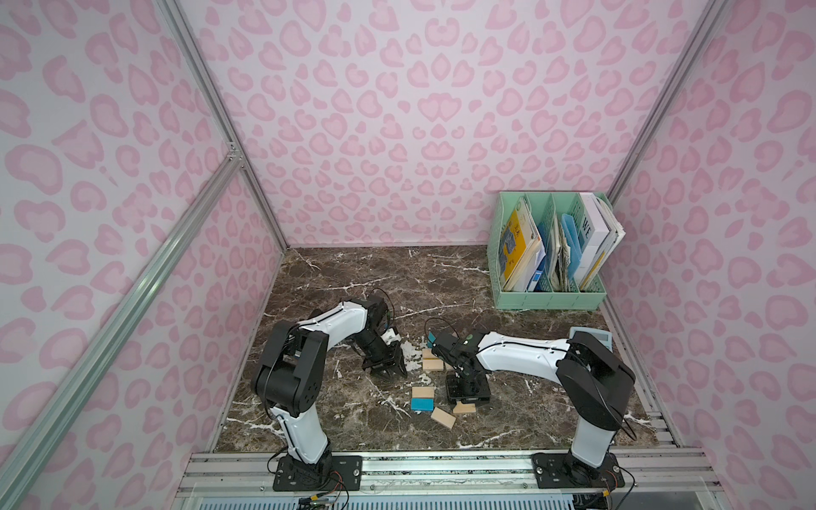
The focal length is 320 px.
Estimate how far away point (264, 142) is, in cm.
95.4
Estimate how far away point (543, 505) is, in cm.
71.2
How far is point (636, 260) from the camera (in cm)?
101.9
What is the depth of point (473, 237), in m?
1.26
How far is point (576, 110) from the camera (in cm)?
89.6
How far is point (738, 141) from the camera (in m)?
0.69
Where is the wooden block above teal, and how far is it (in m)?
(417, 392), 0.868 m
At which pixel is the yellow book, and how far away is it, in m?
(520, 237), 0.971 m
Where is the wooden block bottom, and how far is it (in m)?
(446, 418), 0.823 m
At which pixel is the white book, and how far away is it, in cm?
(600, 233), 90.1 cm
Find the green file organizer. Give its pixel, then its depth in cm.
(551, 249), 94.0 cm
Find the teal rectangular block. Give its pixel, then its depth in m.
(417, 403), 0.855 m
